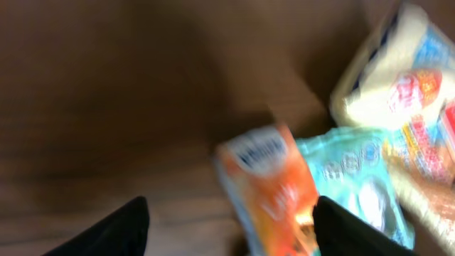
the orange packet at [266, 178] forward distance from tips along the gripper's axis (inches) = 1.2
the orange packet at [266, 178] side relative to gripper (left/right) = right
